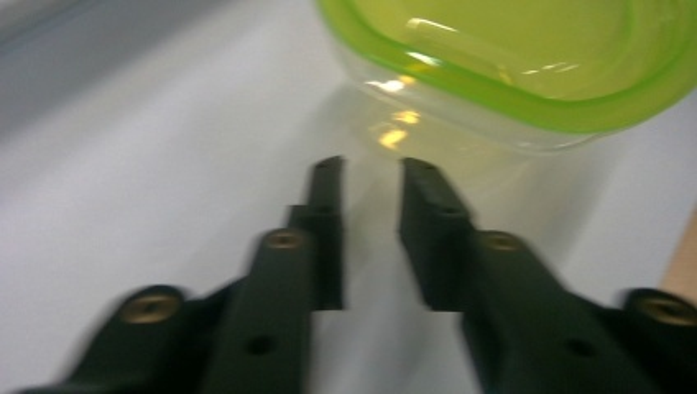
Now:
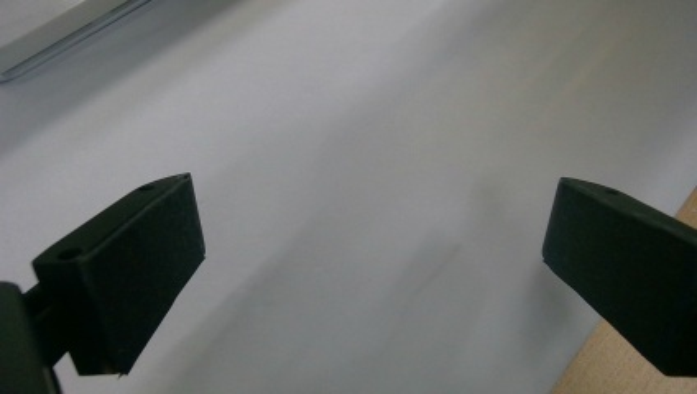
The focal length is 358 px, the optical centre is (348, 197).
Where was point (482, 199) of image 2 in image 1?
[406, 366]
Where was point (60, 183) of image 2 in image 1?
out of view
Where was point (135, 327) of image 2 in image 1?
on the gripper
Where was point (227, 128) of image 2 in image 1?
[83, 271]
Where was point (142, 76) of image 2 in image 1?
out of view
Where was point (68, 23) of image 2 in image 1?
out of view
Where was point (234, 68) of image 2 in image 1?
[96, 173]
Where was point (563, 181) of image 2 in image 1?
on the gripper
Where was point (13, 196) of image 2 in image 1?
out of view
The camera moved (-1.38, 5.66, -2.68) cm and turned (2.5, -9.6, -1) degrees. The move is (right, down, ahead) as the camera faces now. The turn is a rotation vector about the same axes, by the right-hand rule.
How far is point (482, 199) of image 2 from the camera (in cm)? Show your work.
Same point in image 1: (406, 366)
Lens distortion: small
With the camera's turn undone = (406, 366) rotated by (-2.5, 9.6, 1) degrees = (469, 395)
Shift in y = 395 − 199 = 196 px
Pixels from centre = 395 − 197 = 198 px
Depth = (focal length × move down − pixels from centre × move ahead) / shift = (358 × 5.66 − 198 × (-2.68)) / 196 = (2026.28 − (-530.64)) / 196 = 2556.92 / 196 = 13.0 cm
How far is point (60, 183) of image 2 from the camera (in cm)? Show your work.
Same point in image 1: out of view, so can't triangulate
Depth by eye ≈ 14.4 cm
